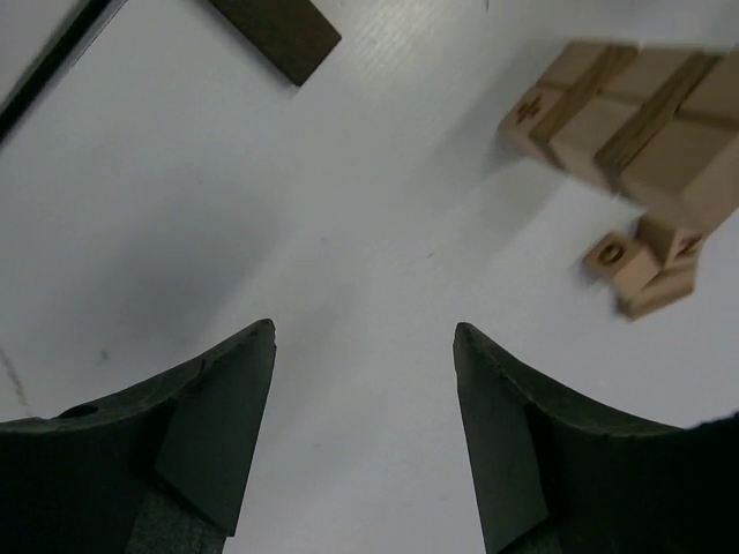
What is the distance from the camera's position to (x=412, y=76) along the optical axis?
229 millimetres

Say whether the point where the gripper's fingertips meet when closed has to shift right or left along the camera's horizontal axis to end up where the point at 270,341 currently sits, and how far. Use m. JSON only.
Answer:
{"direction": "left", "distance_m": 0.030}

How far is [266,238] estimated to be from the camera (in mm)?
245

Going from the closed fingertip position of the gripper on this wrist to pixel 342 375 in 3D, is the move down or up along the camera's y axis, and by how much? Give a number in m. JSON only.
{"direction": "down", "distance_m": 0.050}

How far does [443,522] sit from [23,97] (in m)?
0.439

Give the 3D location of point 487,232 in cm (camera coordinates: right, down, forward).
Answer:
(6.9, -2.6, 28.6)

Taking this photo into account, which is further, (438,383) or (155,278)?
(438,383)

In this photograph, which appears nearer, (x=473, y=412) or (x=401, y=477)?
(x=473, y=412)

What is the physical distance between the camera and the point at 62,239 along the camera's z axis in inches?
8.49

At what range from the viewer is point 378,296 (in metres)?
0.284

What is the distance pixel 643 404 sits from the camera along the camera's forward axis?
0.432 metres

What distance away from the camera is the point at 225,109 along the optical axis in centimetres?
21.1

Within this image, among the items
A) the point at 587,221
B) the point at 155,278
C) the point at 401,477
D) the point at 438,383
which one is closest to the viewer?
the point at 155,278

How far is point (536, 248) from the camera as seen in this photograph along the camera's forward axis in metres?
0.304

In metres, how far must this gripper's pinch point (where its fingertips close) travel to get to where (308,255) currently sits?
0.117

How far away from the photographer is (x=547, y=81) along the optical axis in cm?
24.0

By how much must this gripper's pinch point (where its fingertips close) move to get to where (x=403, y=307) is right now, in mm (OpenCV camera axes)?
(21, 3, 144)

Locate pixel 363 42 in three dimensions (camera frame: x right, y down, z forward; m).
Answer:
(-0.007, -0.110, 0.215)

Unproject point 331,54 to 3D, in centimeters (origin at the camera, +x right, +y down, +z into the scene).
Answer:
(-2.2, -10.3, 21.3)

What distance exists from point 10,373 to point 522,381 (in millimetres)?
269

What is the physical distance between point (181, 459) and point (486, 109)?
228 millimetres

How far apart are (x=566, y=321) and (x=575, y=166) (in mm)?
164

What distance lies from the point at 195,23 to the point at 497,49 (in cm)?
14.6

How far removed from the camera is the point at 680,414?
46.3cm

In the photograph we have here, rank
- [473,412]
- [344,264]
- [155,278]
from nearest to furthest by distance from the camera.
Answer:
[473,412] → [155,278] → [344,264]

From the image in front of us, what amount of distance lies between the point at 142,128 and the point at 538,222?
9.10 inches

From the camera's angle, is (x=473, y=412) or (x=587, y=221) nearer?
(x=473, y=412)
